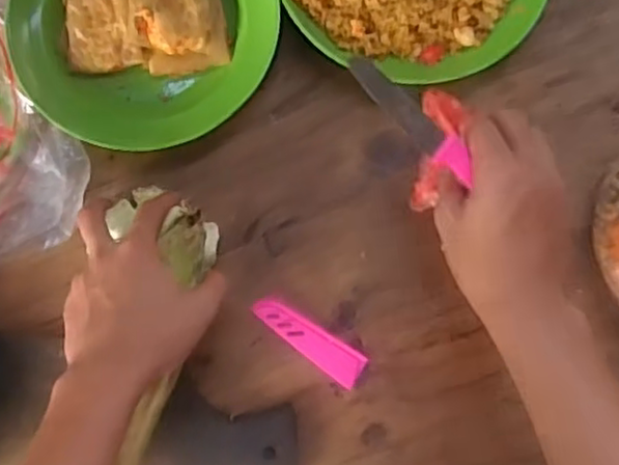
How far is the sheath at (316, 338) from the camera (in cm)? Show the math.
Edge pixels: (253, 304), (360, 375)
True size ≈ 9.5 cm
Size in the image = √((360 − 253)² + (375 − 304)²) = 128 px
Focal length ≈ 740 px
Distance = focal length × true size / size in the image = 740 × 9.5 / 128 = 54.9 cm
